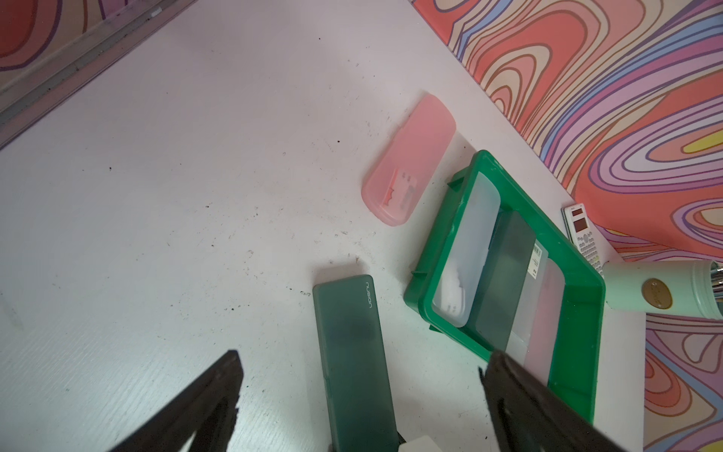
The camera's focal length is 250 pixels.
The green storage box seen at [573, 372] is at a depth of 43.2 centimeters.
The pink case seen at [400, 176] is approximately 7.8 centimeters in width.
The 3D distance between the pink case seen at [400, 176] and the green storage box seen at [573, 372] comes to 43.9 centimeters.
